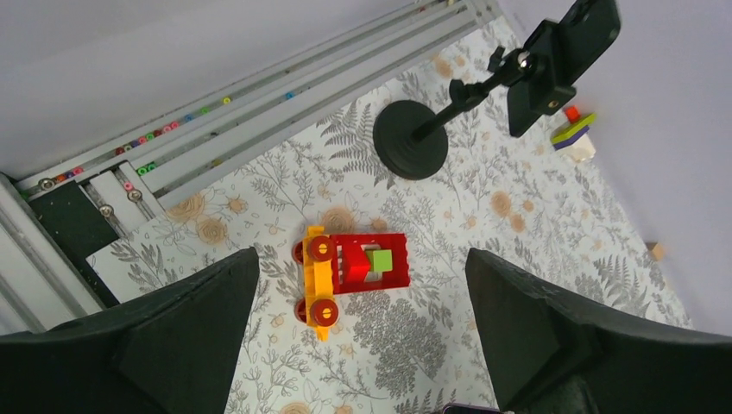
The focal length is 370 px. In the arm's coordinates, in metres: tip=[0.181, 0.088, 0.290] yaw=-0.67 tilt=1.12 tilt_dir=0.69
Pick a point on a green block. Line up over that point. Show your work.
Green block: pixel (380, 256)
Going straight down, the gripper lands at: (261, 276)
Error right in the picture: about 0.129 m
Error up in the picture: about 0.024 m
Picture right, in the arm's axes = (cos(yaw), sin(yaw)) = (cos(-0.67), sin(-0.67)) = (0.784, -0.621)
Picture up, in the arm's axes = (-sin(yaw), cos(yaw)) = (0.621, 0.784)
Move = error right * picture right + error up * picture up = 0.129 * (0.784, -0.621) + 0.024 * (0.621, 0.784) = (0.116, -0.061) m
Target = tip + move = (0.181, 0.088) + (0.116, -0.061) = (0.297, 0.027) m
Length of the move = sqrt(0.116^2 + (-0.061)^2) = 0.131 m
Lined up before the move (within 0.02 m)? 0.131 >= 0.02, so no
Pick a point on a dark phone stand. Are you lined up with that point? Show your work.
Dark phone stand: pixel (410, 134)
Going straight down, the gripper lands at: (261, 276)
Error right in the picture: about 0.180 m
Error up in the picture: about 0.190 m
Picture right, in the arm's axes = (cos(yaw), sin(yaw)) = (cos(-0.67), sin(-0.67)) = (0.784, -0.621)
Picture up, in the arm's axes = (-sin(yaw), cos(yaw)) = (0.621, 0.784)
Move = error right * picture right + error up * picture up = 0.180 * (0.784, -0.621) + 0.190 * (0.621, 0.784) = (0.259, 0.037) m
Target = tip + move = (0.181, 0.088) + (0.259, 0.037) = (0.440, 0.125) m
Length of the move = sqrt(0.259^2 + 0.037^2) = 0.262 m
Lined up (within 0.02 m)? 0.262 >= 0.02, so no
